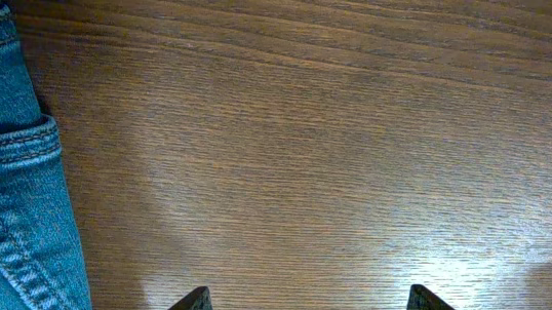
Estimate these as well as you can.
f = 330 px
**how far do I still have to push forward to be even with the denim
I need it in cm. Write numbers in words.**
three centimetres

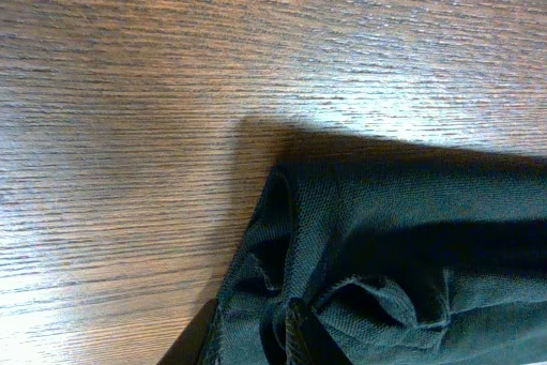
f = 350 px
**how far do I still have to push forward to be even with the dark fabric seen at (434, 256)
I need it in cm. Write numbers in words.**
four centimetres

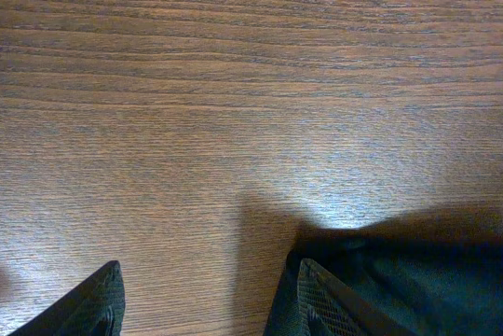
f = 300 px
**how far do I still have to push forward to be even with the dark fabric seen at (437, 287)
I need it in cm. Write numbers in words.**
seven centimetres

